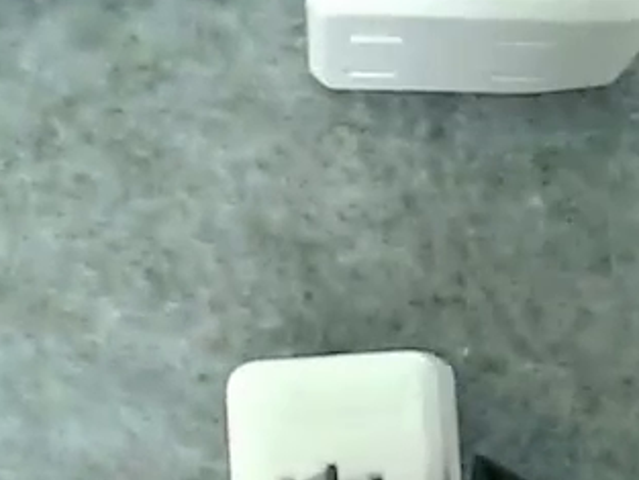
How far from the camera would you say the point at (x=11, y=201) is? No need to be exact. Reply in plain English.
15 centimetres.
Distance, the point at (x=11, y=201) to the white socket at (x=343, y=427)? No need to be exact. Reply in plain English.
Approximately 7 centimetres.
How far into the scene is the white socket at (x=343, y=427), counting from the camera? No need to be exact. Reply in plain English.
The depth is 12 centimetres.
